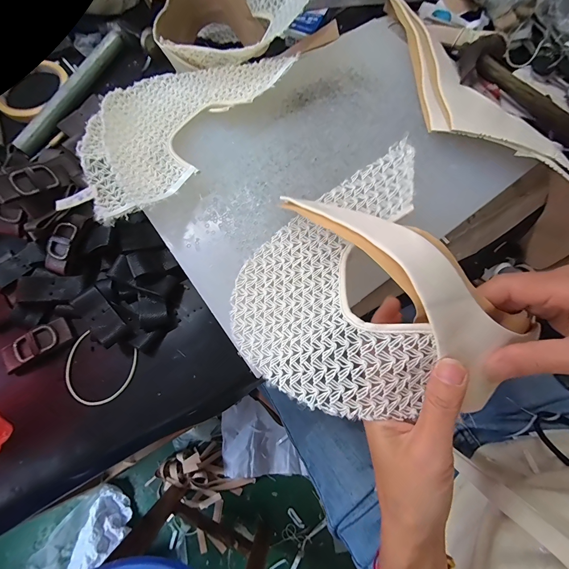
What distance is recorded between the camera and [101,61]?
38.4cm

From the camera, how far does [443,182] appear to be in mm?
296

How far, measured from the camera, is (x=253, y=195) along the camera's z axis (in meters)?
0.28

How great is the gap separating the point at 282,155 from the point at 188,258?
0.14 meters

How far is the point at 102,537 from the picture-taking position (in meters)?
0.77

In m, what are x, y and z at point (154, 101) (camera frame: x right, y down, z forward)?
(-0.146, -0.205, 0.327)

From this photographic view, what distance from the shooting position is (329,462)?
13.73 inches

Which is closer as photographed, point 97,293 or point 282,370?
point 282,370

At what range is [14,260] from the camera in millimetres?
302

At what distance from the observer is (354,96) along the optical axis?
0.32 meters

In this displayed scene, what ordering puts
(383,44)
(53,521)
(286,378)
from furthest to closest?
(53,521) → (383,44) → (286,378)

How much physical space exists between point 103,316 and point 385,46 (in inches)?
17.12

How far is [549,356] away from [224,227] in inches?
9.92

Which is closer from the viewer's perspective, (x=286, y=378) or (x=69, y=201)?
(x=286, y=378)

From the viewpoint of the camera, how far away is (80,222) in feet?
0.97

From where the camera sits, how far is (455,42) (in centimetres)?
38.6

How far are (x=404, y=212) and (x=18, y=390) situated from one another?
1.223ft

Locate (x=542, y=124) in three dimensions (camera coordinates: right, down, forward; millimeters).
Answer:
(302, -187, 340)

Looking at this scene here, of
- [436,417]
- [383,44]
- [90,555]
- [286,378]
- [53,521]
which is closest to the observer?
[436,417]

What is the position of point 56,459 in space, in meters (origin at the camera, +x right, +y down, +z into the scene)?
(-0.203, 0.156, 0.259)

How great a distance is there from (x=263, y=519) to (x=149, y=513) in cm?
31.1

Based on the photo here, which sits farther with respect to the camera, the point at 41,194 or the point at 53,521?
the point at 53,521

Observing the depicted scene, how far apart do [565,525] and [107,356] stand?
38.6cm
